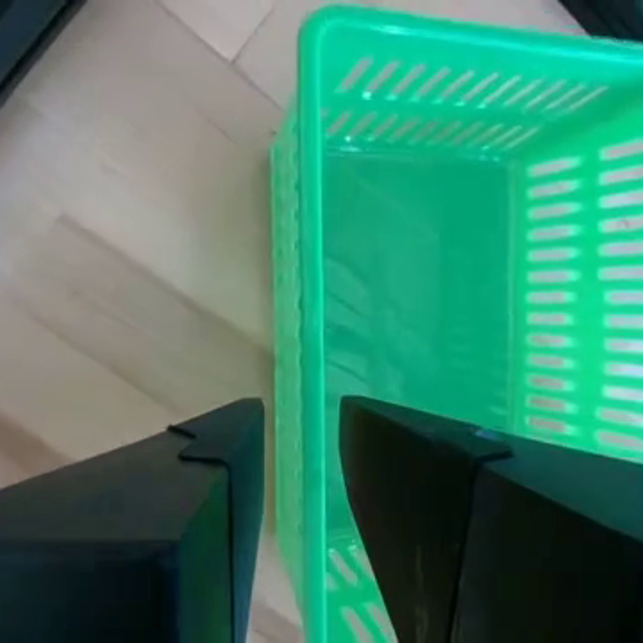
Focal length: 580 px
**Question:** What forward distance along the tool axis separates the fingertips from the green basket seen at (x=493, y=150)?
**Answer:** 112 millimetres

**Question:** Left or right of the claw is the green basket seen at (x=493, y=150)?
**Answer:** Right

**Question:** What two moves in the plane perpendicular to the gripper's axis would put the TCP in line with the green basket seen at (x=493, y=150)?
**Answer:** 77 millimetres right and 44 millimetres up

